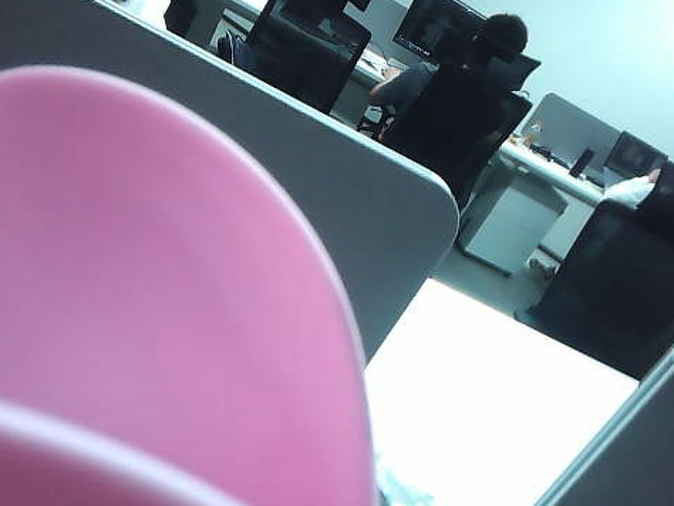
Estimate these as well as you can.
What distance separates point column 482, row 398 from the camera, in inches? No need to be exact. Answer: about 38 in
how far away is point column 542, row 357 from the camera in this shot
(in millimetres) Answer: about 1218 mm
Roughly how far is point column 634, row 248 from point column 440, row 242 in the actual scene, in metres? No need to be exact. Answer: about 1.63 m
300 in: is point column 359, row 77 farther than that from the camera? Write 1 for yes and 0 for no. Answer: 0
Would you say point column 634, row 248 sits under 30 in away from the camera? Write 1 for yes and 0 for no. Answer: 0
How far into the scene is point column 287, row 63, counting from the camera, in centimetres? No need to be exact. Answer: about 280 cm
